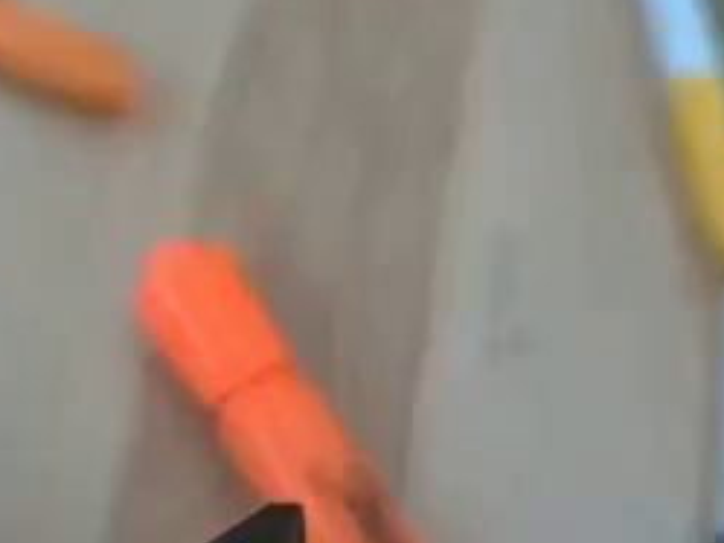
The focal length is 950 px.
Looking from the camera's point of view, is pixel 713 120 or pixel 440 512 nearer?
pixel 440 512

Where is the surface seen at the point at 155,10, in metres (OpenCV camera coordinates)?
(-0.040, -0.051, 0.196)

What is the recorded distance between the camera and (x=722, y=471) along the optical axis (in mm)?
158

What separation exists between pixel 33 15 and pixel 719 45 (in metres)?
0.14

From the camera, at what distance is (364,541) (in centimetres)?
13.5

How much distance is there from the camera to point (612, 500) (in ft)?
0.51

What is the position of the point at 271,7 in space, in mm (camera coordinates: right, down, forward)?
(-17, -53, 198)

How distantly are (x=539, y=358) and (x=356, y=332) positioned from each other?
3.3 cm

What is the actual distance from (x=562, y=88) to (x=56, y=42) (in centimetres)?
9.6

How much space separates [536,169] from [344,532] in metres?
0.08

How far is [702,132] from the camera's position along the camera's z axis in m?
0.18

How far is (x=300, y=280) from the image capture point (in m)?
0.17

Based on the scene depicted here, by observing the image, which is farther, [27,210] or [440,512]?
[27,210]

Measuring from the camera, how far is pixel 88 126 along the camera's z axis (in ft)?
0.60

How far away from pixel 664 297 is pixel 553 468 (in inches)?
1.59

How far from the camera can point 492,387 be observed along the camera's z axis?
16.3 cm

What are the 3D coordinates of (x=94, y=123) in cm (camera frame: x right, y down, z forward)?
(-4.9, -2.7, 18.4)

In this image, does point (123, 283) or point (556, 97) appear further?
point (556, 97)

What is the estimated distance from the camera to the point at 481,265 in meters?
0.17

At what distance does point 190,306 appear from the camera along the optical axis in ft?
0.49

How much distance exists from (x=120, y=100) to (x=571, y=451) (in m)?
0.10
